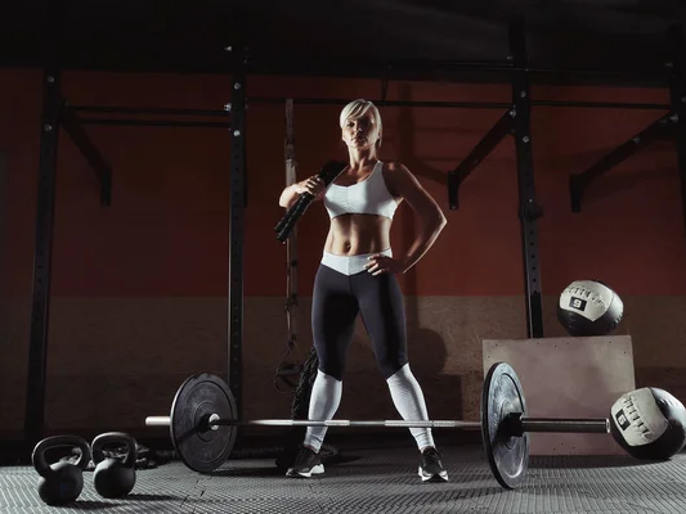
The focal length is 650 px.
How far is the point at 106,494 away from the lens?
2.11 meters

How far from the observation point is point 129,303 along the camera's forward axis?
4194 millimetres

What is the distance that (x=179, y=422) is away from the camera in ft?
7.77

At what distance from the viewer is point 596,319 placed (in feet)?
10.3

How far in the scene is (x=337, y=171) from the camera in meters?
2.56

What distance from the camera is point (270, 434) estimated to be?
4002 mm

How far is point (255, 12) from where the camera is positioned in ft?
12.1

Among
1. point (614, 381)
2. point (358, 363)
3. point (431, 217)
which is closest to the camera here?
point (431, 217)

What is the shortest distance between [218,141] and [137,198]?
26.0 inches

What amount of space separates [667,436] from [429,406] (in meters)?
2.36

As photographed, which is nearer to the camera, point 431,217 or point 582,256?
point 431,217

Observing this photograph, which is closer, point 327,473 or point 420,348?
point 327,473

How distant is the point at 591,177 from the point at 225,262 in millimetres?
2528

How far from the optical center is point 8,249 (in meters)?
4.16

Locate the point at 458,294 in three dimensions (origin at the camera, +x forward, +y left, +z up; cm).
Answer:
(438, -78, -26)

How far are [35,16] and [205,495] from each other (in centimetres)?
299

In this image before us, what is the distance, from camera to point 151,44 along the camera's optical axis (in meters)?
4.06

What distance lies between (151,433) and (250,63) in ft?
7.38

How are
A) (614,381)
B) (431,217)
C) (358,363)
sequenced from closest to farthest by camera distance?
(431,217) < (614,381) < (358,363)

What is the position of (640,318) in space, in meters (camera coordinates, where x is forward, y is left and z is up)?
(4.42, -2.02, -0.42)

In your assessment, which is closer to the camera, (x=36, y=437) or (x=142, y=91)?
(x=36, y=437)

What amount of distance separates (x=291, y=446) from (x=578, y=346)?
1.41 meters

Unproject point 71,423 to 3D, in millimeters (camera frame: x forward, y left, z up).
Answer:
(4040, 1680, -1031)
